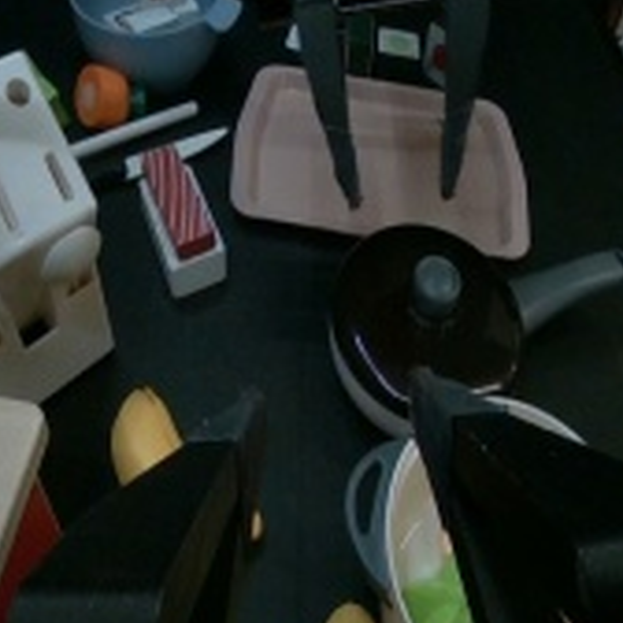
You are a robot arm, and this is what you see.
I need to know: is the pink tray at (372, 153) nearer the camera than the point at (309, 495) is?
no
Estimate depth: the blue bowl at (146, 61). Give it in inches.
roughly 17.2 inches
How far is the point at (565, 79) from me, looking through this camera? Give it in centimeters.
roughly 52.3 centimeters
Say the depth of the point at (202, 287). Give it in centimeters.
roughly 36.8 centimeters
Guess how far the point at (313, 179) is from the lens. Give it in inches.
roughly 16.8 inches
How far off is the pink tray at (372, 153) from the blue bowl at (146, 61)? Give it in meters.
roughly 0.177 meters
